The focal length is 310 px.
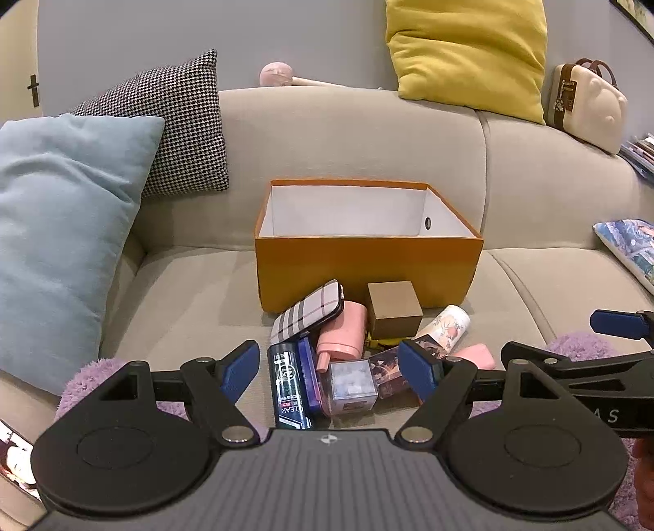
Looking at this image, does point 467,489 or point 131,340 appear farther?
point 131,340

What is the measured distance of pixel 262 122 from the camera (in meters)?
0.484

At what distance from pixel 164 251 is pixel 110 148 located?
0.835ft

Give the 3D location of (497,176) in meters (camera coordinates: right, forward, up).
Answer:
(0.363, 0.549, 0.209)

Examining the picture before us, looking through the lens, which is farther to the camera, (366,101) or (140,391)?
(366,101)

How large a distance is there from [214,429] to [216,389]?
19mm

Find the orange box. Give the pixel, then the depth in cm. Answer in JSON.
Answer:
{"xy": [367, 270], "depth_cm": 37.4}

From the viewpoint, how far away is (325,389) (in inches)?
12.07

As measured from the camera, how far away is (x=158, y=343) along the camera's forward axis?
36.3 cm

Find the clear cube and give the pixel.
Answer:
(352, 386)

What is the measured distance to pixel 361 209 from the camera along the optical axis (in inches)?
21.52

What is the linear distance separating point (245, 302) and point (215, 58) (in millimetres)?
413

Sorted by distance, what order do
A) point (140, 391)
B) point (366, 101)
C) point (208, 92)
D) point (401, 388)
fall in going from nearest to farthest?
point (140, 391), point (401, 388), point (208, 92), point (366, 101)

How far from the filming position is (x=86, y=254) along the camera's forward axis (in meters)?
0.300

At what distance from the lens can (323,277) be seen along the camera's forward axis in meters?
0.377

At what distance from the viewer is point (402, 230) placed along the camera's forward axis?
22.69 inches

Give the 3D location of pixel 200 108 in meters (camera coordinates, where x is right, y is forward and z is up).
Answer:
(-0.202, 0.405, 0.268)

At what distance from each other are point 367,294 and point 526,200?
19.12 inches

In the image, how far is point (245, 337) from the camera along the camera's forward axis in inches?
15.18
